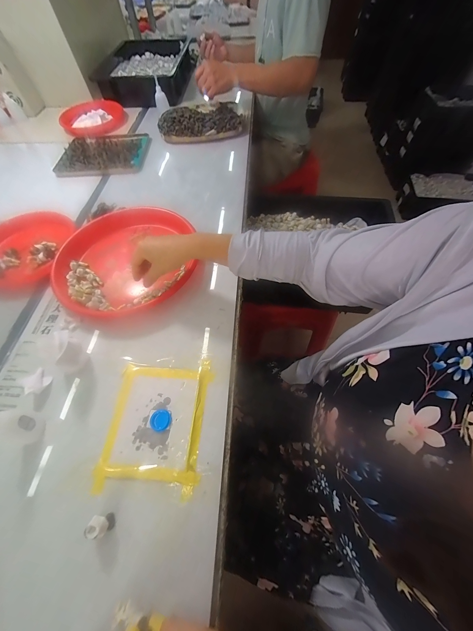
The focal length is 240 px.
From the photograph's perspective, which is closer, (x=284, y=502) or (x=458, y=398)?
(x=458, y=398)

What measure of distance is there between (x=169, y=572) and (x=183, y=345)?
0.931 ft

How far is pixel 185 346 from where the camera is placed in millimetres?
408

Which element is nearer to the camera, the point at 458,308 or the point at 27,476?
the point at 458,308

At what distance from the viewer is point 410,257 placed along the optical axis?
225mm

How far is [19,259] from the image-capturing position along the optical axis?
1.768 feet

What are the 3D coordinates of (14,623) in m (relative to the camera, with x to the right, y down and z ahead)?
(-0.239, 0.331, 0.253)

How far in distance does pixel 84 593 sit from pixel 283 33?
56.39 inches

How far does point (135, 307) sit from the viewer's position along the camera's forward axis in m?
0.42

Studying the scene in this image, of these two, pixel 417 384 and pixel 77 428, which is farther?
pixel 77 428

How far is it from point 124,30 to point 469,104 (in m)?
2.06

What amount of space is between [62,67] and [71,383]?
1177mm

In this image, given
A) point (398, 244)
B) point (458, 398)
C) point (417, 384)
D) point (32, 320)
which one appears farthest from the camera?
point (32, 320)

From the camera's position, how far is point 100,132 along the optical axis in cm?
83.4

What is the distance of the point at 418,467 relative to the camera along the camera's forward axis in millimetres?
192

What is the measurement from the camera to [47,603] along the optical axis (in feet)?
0.86

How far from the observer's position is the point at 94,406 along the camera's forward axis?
37.1 cm

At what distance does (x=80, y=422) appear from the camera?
0.36 meters

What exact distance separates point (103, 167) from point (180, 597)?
976 mm

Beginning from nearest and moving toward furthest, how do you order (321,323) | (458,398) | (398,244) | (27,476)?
(458,398) → (398,244) → (27,476) → (321,323)

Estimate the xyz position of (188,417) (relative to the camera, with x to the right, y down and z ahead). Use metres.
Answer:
(-0.072, 0.152, 0.351)

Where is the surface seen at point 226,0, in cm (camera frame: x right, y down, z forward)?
(-7.1, -232.4, 173.6)

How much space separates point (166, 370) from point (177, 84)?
4.021 ft
